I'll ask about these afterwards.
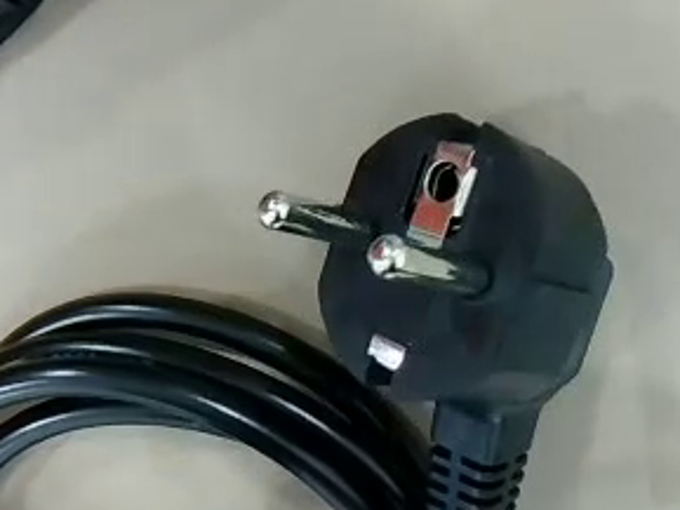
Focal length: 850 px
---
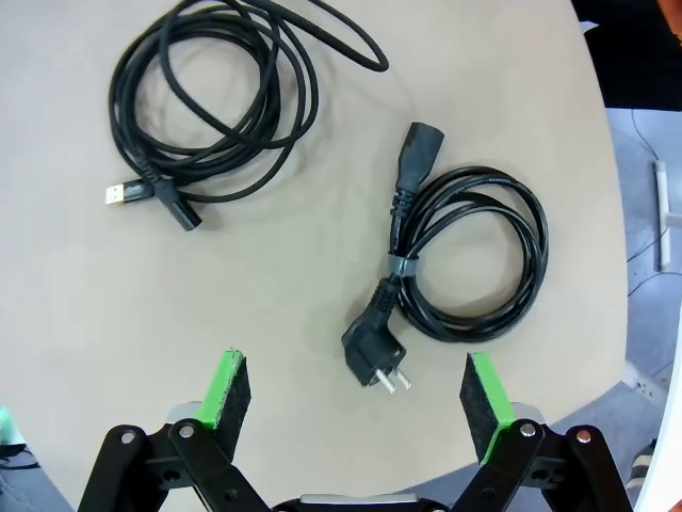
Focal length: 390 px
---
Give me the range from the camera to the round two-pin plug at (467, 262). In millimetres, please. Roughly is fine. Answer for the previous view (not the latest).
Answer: Approx. 102 mm
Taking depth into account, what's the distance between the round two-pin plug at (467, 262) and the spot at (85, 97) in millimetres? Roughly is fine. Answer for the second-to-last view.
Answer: Approx. 76 mm
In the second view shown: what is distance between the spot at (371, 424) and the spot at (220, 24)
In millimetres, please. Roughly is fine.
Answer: Approx. 309 mm
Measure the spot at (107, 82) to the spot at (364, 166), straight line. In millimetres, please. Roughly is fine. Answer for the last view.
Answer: Approx. 190 mm
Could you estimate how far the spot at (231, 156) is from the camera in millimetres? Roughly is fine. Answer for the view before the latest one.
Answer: Approx. 140 mm
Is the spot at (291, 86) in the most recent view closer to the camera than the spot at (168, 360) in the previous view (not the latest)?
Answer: No
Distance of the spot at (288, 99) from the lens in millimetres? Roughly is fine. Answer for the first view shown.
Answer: Approx. 136 mm
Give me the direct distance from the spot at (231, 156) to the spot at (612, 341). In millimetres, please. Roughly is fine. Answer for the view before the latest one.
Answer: Approx. 71 mm
